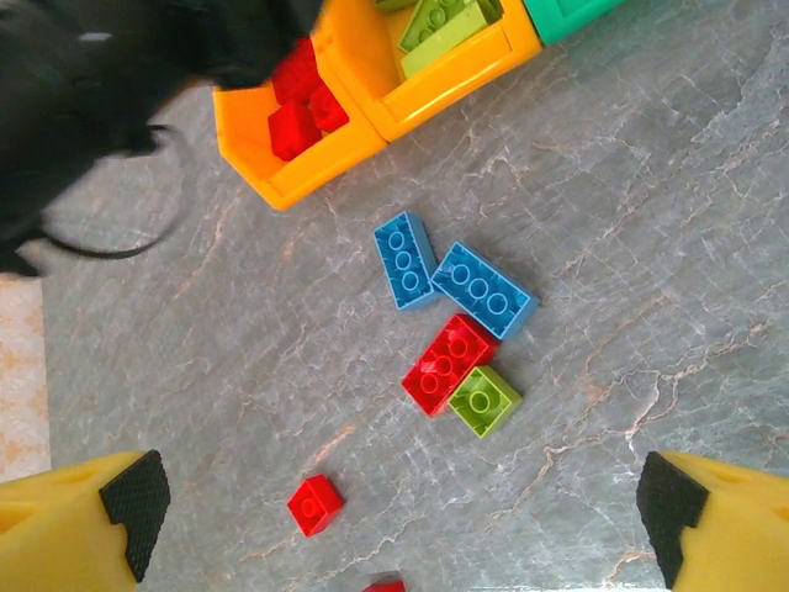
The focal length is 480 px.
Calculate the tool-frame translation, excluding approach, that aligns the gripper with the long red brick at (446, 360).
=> Right by 1.2 inches; down by 4.2 inches.
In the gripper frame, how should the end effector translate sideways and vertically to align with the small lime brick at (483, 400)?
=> Right by 2.1 inches; down by 4.8 inches.
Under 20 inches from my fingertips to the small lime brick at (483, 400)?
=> Yes.
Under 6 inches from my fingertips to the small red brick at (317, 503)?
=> No.
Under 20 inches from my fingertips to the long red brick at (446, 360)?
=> Yes.
